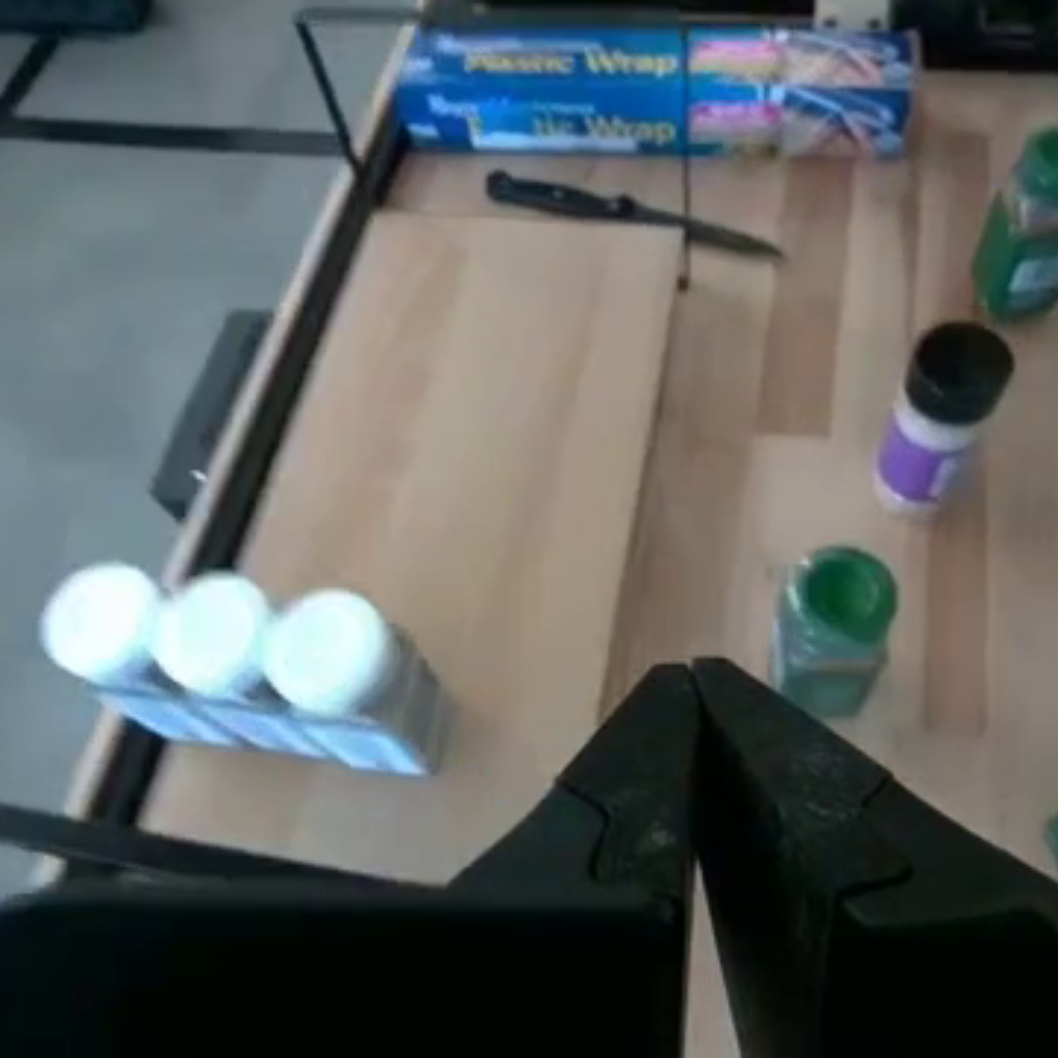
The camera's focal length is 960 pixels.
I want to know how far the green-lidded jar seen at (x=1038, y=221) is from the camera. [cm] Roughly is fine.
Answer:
50 cm
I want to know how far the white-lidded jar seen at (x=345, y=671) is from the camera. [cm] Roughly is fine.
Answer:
34 cm
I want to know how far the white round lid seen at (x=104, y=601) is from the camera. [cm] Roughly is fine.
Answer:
36 cm
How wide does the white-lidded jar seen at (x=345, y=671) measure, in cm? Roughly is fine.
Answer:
5 cm
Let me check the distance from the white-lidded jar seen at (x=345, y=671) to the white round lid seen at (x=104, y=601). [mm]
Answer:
104 mm
